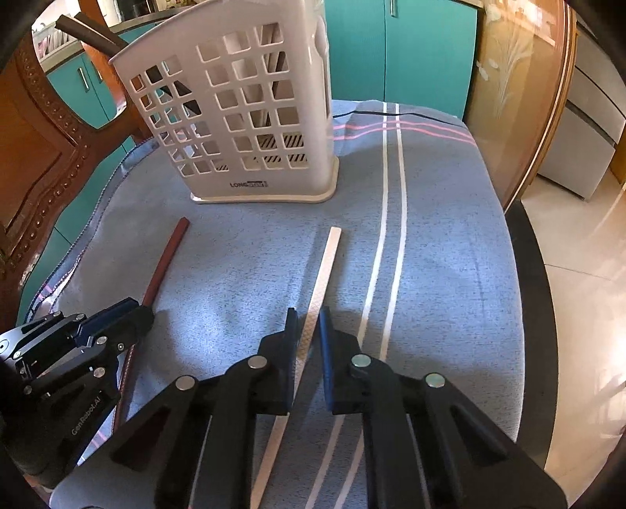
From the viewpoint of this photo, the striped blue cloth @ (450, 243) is 5 inches away.
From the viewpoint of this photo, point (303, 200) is 7 inches away.
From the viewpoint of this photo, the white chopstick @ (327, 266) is 6 inches away.
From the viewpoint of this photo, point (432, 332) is 4 inches away.
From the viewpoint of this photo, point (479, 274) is 5 inches away.
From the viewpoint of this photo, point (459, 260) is 5 inches away.
